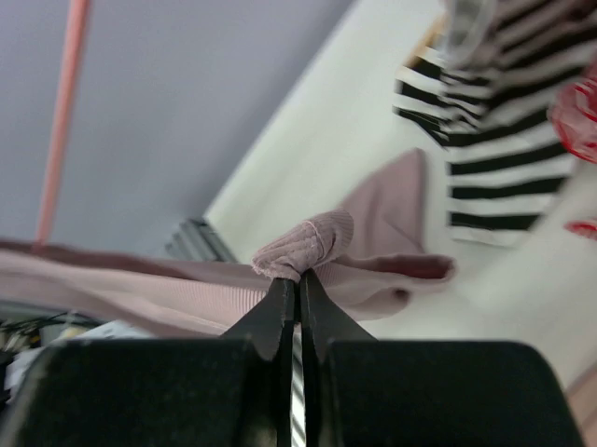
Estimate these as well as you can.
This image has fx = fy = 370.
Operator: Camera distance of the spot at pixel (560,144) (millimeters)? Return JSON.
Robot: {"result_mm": 375}
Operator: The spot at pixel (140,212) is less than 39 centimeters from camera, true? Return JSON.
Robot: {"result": false}
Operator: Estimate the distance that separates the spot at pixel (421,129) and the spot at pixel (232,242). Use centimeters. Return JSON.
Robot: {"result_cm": 39.0}
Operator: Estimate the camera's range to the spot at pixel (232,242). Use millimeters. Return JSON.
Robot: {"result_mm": 701}
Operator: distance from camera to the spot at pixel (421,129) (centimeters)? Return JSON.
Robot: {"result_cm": 53.3}
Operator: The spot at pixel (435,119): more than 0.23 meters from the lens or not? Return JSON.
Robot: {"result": true}
